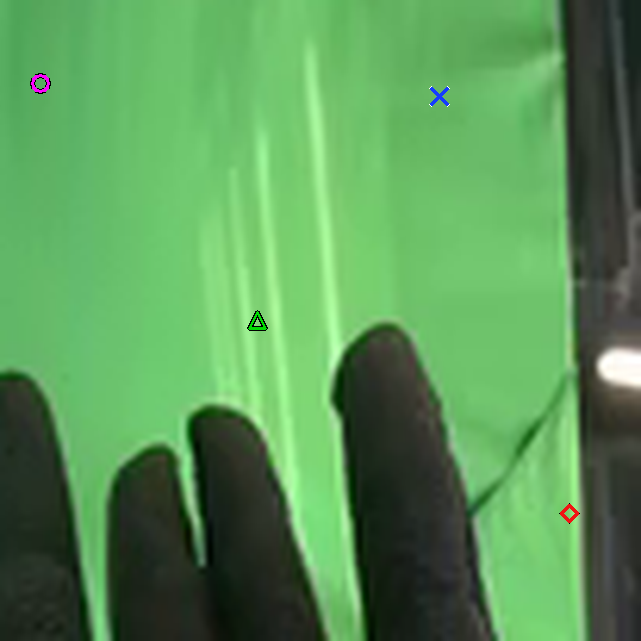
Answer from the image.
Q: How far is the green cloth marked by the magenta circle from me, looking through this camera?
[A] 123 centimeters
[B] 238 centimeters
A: A
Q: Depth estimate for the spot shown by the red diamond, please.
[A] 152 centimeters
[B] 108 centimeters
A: A
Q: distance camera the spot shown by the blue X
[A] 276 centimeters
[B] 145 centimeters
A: B
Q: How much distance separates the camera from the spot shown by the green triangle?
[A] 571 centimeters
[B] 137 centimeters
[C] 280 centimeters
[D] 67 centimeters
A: B
